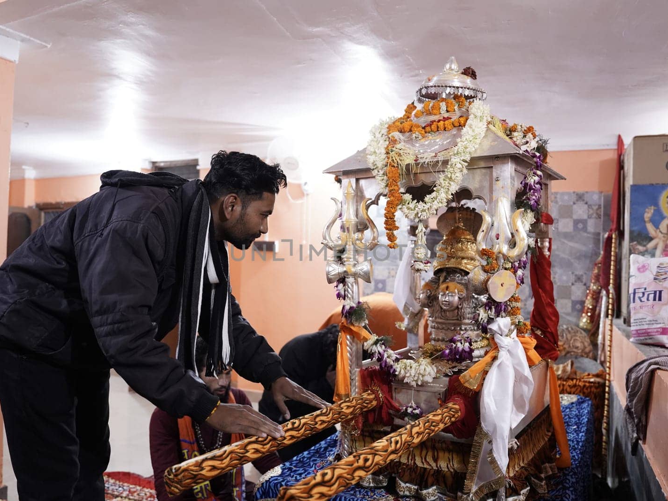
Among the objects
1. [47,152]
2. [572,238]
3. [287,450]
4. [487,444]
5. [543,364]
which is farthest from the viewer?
[47,152]

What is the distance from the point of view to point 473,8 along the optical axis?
3.40 m

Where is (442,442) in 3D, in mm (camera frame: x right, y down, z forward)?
(542, 955, 2956)

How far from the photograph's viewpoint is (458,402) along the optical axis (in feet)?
9.29

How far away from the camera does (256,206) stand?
224cm

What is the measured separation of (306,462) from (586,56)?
329cm

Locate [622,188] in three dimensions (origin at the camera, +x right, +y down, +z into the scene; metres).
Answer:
(3.19, -0.68, 6.56)

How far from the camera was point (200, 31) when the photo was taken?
393 cm

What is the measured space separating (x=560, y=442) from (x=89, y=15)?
392cm

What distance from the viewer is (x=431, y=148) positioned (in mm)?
3095

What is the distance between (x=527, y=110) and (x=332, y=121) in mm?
2052

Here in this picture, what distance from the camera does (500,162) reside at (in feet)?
9.69

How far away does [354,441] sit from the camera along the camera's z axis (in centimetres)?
320

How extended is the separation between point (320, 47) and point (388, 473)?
2831 millimetres

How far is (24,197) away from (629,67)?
35.3ft

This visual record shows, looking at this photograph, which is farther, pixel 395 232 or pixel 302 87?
pixel 395 232

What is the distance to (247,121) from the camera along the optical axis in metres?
6.55

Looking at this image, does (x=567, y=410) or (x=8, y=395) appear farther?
(x=567, y=410)

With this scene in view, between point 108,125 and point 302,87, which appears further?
point 108,125

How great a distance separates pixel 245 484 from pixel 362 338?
2068 mm

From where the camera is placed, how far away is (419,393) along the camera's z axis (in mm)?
3064

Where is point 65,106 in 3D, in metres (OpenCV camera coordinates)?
(-2.78, -1.49, 6.17)

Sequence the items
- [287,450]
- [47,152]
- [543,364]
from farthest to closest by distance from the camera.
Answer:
[47,152] > [287,450] > [543,364]
